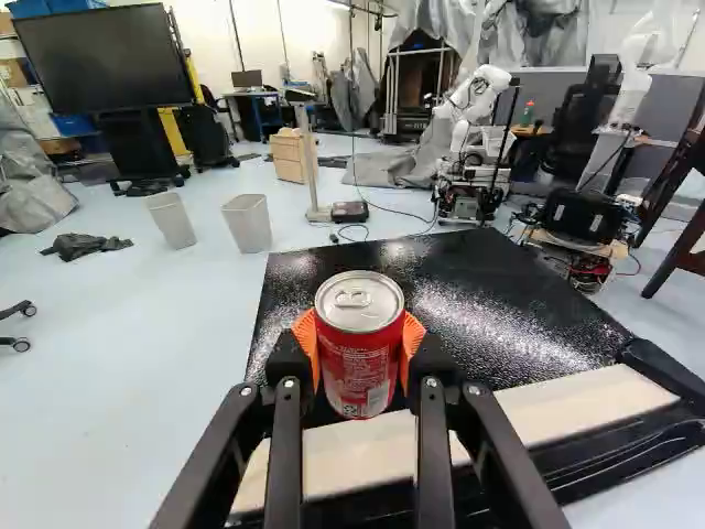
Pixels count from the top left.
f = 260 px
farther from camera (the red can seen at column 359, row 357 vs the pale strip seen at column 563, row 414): The pale strip
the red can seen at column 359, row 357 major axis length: 11.2 cm
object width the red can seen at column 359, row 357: 5.0 cm
